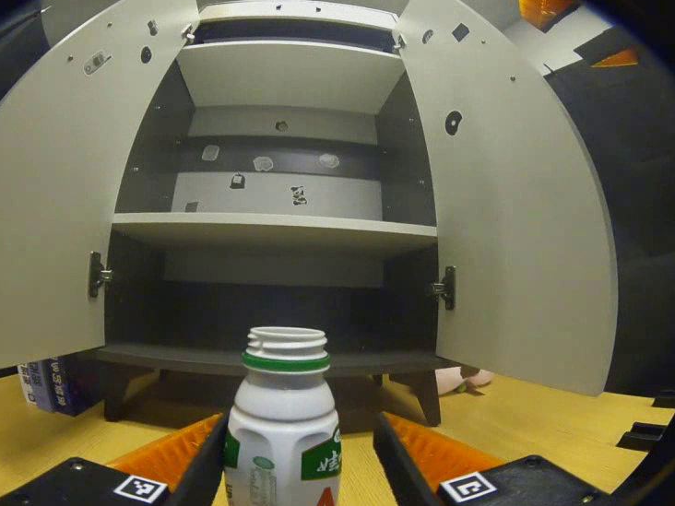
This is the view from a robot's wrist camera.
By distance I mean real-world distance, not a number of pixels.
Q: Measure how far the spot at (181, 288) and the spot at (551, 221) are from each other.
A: 65.6 cm
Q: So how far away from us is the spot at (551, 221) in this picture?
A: 22.0 cm
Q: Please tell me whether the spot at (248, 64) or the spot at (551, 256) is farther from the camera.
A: The spot at (248, 64)
